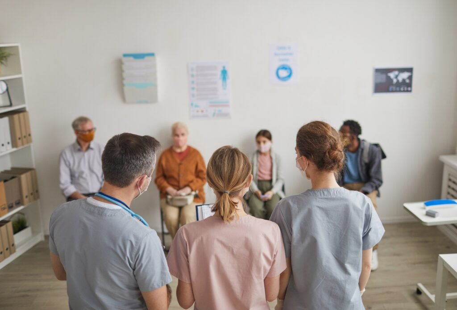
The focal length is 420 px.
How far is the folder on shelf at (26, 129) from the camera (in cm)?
432.4
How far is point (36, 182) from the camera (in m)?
4.379
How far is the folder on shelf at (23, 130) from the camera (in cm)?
425.0
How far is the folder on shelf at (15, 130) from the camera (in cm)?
413.7
